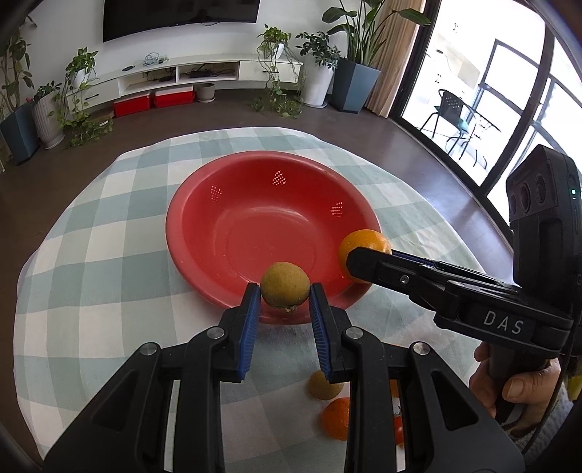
**quick depth q: does the tangerine at (368, 238) need to go farther from the cam or closer to the cam to get to the red bowl at (249, 211)?
(A) closer
(B) farther**
B

**If the red bowl at (249, 211) stays put, which way does the tangerine at (368, 238) go to reach it, right or left?
(A) right
(B) left**
B

**The red bowl at (249, 211) stays put; to reach it, must the tan round fruit at (286, 283) move farther from the camera or closer to it?
(A) closer
(B) farther**
B

**Moving the tan round fruit at (286, 283) toward the red bowl at (249, 211): up or down, as seen in the picture?
(A) down
(B) up**
B

**Does the tan round fruit at (286, 283) come in narrower than 4 centimetres?
(A) No
(B) Yes**
B

